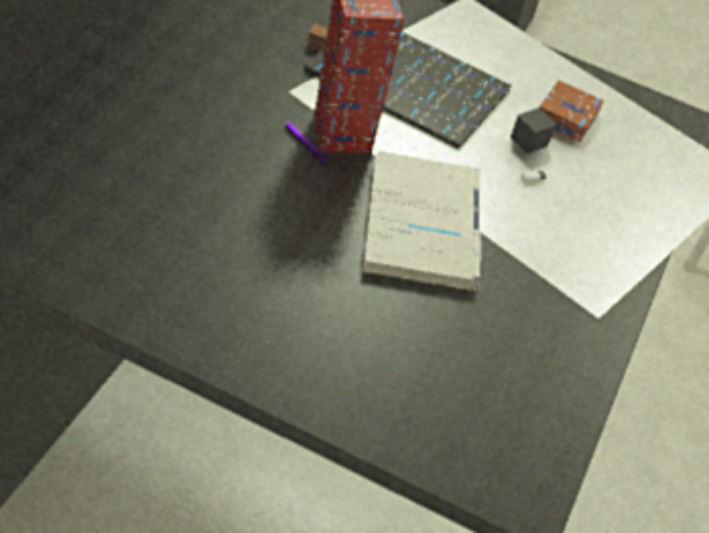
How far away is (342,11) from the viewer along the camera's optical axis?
126.1 cm

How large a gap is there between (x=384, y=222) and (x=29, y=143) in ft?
1.466

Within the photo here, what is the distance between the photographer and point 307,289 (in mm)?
1228

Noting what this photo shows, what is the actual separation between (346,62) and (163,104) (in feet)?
0.878

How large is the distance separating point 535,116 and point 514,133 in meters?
0.035

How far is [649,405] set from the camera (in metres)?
2.401

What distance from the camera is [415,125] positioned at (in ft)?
4.782

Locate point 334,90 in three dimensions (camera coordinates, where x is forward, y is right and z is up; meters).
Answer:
(1.323, -0.025, 0.215)

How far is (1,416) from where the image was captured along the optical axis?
1813mm

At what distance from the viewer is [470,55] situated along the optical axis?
62.82 inches

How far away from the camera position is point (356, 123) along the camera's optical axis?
1367mm

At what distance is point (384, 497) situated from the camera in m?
2.123

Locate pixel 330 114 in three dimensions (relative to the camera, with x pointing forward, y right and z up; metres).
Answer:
(1.350, -0.030, 0.189)

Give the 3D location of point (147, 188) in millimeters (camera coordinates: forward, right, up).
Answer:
(1298, -251, 94)

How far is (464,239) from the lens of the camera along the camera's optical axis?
1.300 m

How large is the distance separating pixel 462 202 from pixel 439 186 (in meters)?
0.037
